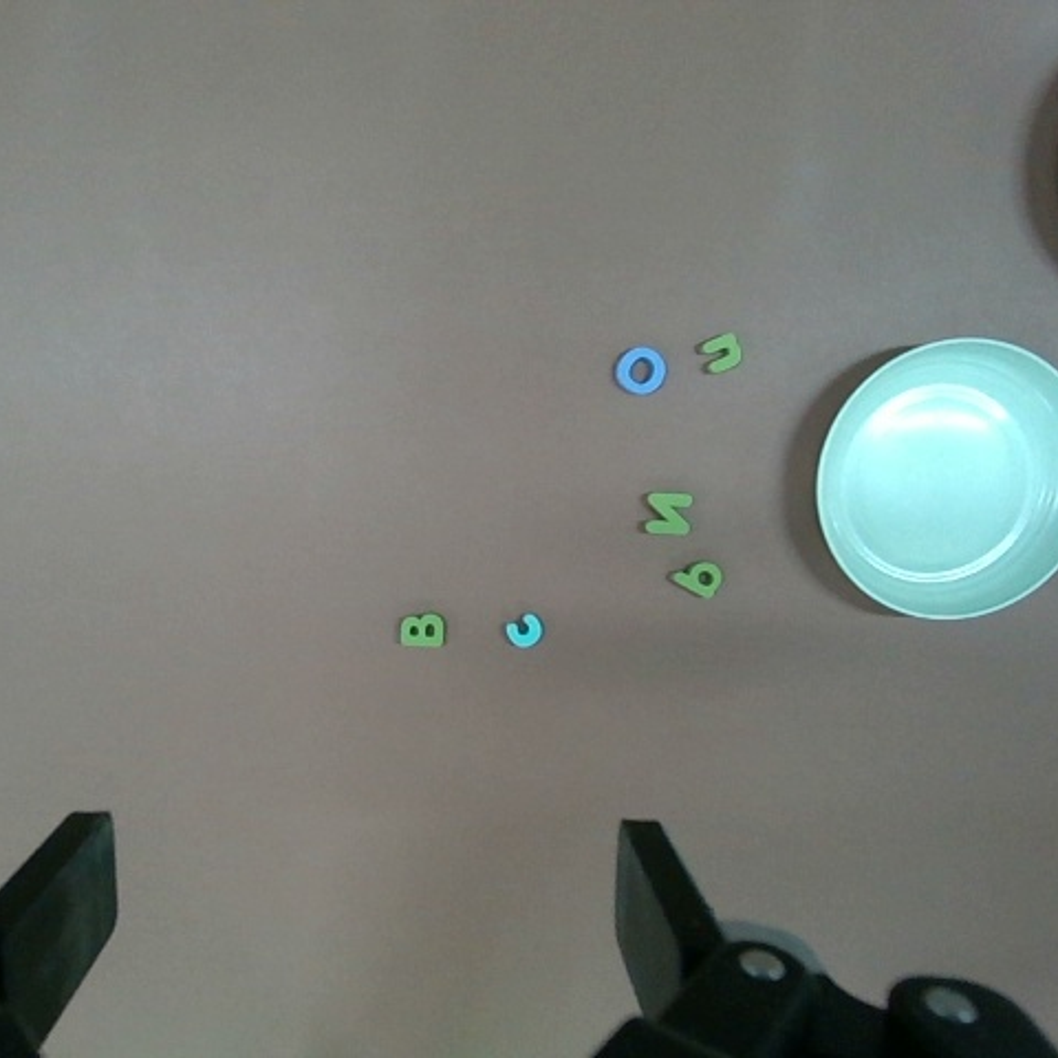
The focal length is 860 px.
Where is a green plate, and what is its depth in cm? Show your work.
Location: (959, 457)
Opposite edges: (863, 384), (1052, 572)
Size in the image = sqrt((1052 - 863)**2 + (572 - 384)**2) = 267 px
Actual size ~ 19.7 cm
Depth = focal length * actual size / size in the image = 860 * 19.7 / 267 = 63.5 cm
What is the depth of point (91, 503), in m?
0.624
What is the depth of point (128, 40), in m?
0.581
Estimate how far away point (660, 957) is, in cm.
12.3
